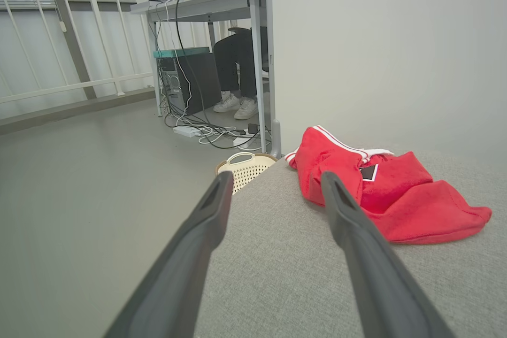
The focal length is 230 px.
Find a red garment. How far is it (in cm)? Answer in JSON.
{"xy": [421, 214], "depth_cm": 25.3}
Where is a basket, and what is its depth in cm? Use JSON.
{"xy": [245, 169], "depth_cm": 90.7}
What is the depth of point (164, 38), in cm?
239.1
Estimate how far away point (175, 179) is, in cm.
114.6
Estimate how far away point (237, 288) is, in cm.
21.8
